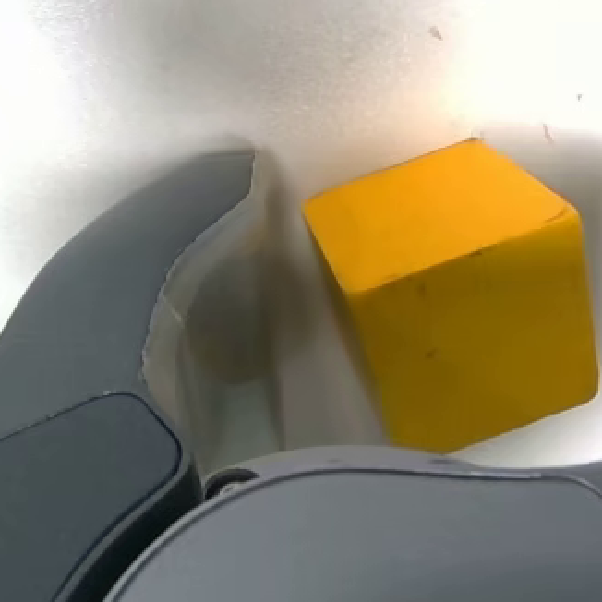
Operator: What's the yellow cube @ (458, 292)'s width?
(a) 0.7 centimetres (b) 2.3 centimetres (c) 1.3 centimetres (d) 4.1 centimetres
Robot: d
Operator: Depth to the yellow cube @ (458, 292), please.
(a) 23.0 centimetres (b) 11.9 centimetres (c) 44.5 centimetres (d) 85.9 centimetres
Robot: b
